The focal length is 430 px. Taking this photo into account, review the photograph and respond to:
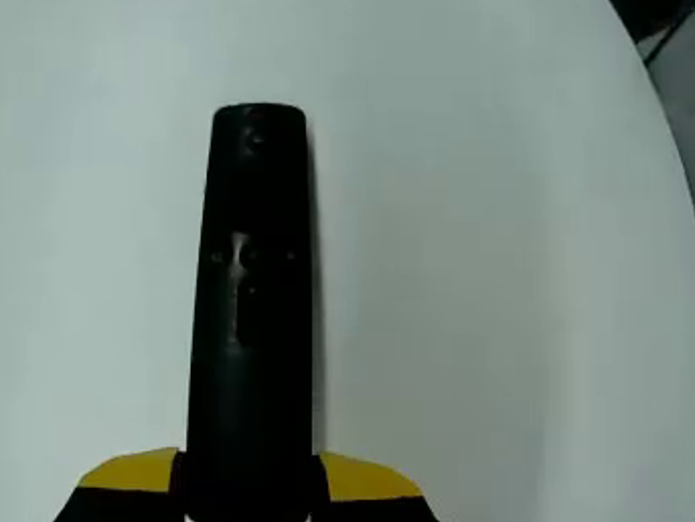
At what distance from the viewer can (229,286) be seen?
12.4 centimetres

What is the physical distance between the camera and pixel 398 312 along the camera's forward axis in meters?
0.171

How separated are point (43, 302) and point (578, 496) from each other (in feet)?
0.865

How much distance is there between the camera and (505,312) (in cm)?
18.3

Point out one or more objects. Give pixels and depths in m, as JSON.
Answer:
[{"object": "remote", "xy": [254, 306], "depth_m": 0.123}]

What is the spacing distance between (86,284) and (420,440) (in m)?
0.147

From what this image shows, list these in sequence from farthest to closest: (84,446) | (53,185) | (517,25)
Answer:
(517,25), (53,185), (84,446)

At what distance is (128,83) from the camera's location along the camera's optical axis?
6.65 inches

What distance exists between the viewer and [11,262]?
0.451ft

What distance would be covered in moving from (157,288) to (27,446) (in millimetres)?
87

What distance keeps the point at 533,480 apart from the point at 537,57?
237 mm

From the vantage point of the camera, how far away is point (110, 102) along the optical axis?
0.165 metres

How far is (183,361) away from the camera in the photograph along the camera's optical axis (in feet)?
0.484

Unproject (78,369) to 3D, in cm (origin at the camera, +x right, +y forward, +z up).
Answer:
(-10.0, 13.6, -4.3)

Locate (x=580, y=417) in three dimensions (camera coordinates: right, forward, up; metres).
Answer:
(0.119, 0.180, -0.076)

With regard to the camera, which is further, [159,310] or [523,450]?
[523,450]

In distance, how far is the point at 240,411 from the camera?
4.41 inches

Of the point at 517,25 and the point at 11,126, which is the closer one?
the point at 11,126
